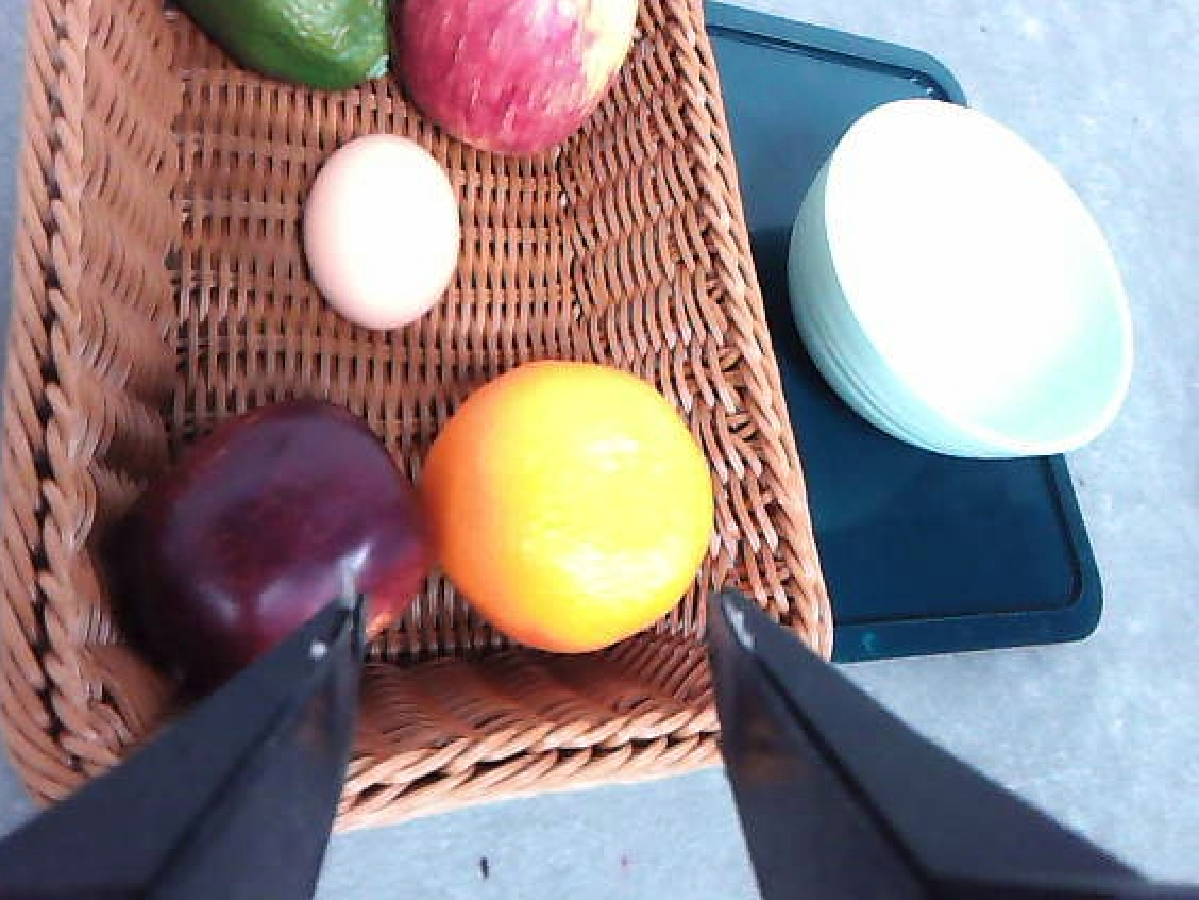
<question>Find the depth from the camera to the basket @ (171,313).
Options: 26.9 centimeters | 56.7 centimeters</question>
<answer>26.9 centimeters</answer>
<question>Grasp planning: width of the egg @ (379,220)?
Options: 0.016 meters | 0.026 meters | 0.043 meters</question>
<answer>0.043 meters</answer>
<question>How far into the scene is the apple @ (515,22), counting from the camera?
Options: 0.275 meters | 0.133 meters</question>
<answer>0.275 meters</answer>
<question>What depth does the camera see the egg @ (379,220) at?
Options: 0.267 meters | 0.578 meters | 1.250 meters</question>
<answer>0.267 meters</answer>
